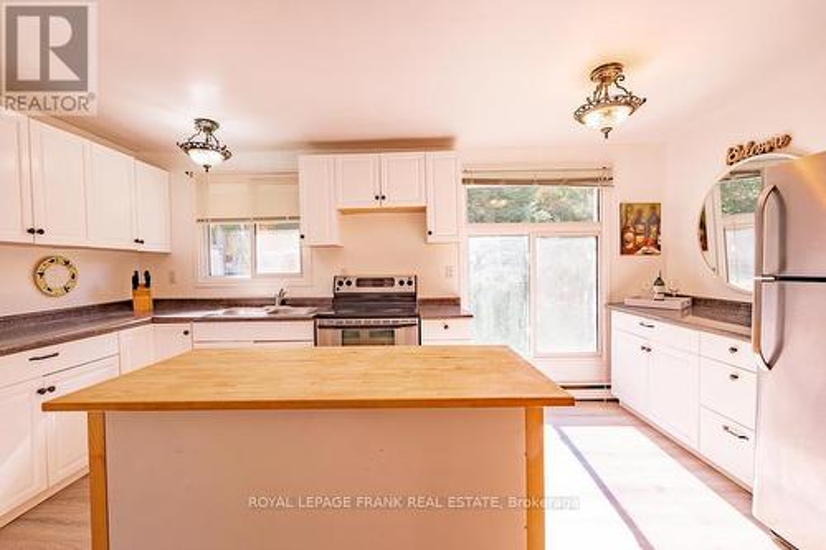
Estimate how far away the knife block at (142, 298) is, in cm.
326.0
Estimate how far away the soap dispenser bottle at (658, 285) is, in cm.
309.0
